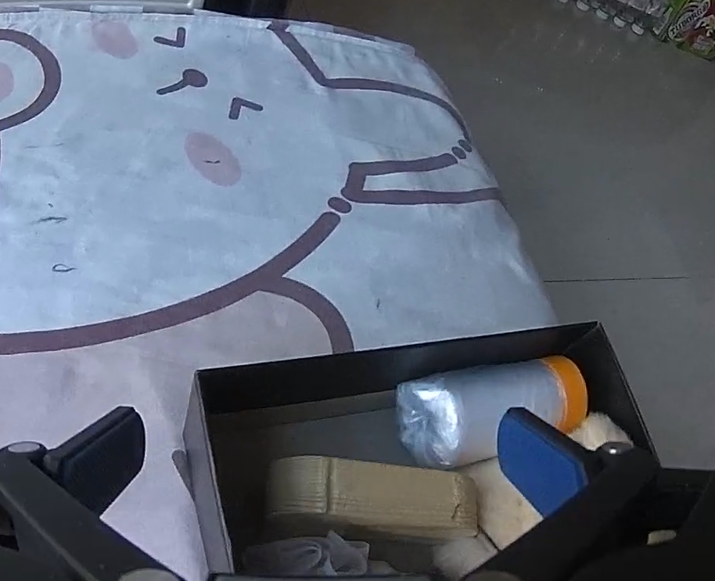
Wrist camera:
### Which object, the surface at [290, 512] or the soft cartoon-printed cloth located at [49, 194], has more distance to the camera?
The soft cartoon-printed cloth located at [49, 194].

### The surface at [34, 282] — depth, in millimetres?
262 millimetres.

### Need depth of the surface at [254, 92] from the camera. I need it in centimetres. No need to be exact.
39 centimetres.

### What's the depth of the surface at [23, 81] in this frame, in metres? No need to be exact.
0.33 metres.

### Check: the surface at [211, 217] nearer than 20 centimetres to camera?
Nope.

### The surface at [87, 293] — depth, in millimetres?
269 millimetres.

